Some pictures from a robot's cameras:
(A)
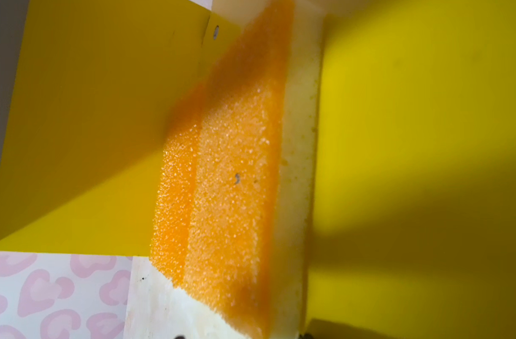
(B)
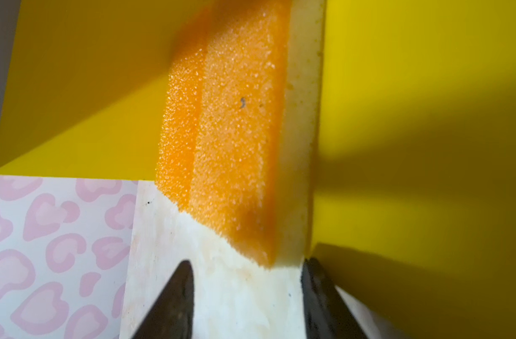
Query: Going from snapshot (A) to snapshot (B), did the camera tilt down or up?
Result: Down
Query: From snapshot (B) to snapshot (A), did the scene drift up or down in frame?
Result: Down
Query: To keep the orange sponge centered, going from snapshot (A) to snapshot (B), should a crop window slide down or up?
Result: Up
